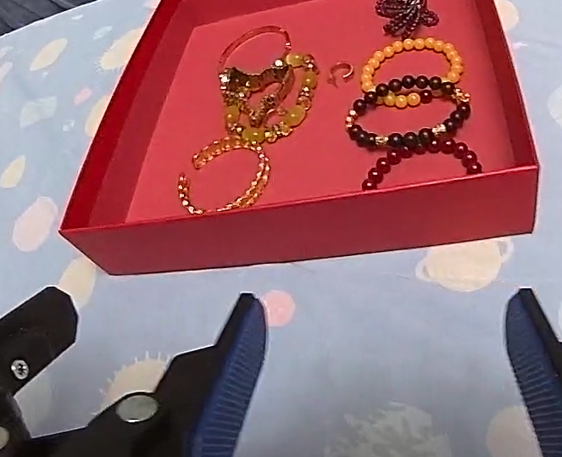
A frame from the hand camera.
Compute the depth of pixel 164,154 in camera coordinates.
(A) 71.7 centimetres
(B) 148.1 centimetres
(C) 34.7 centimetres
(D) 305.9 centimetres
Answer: C
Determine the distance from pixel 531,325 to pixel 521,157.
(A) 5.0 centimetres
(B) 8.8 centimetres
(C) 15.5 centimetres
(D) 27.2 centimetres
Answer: C
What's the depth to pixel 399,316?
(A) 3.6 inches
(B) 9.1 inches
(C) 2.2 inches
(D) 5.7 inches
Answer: B
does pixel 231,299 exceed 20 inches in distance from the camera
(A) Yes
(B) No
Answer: B
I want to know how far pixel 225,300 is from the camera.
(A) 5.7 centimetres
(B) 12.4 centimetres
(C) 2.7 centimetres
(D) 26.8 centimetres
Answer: D
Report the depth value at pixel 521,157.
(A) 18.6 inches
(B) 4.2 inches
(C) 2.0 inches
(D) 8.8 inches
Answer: D
